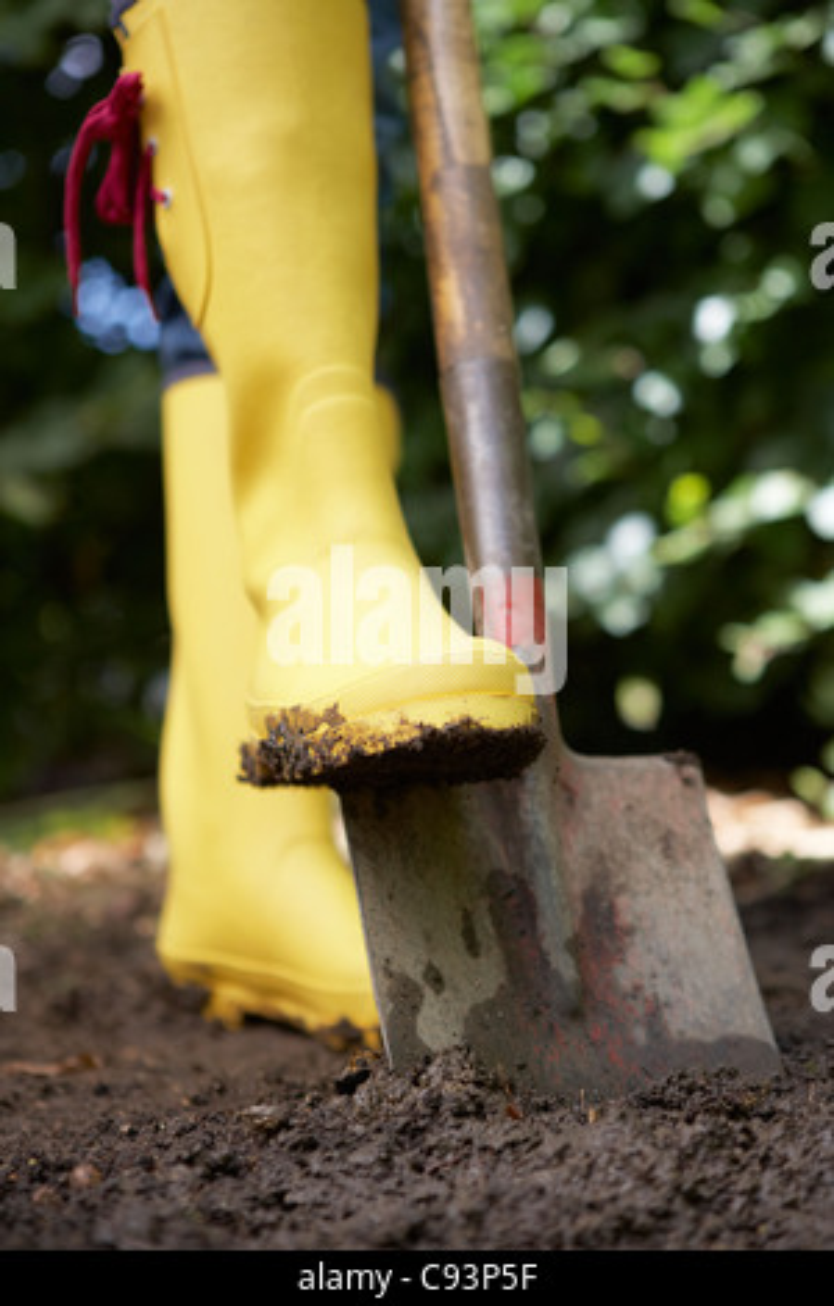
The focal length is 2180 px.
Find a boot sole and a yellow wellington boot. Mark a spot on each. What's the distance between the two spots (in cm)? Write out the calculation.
Boot sole: pixel (268, 1004), depth ~ 120.2 cm
Yellow wellington boot: pixel (221, 823), depth ~ 120.2 cm
Gap in the image plane ~ 10.3 cm
Depth gap = 120.2 - 120.2 = 0.0 cm
Straight-line distance = sqrt(gap in the image plane**2 + depth gap**2) = sqrt(10.3**2 + 0.0**2) = 10.3 cm
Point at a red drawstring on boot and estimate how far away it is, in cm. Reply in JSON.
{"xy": [118, 179], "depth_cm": 105.5}
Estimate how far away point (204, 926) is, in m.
1.23
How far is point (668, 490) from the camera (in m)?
1.62
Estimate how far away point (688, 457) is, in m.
1.62
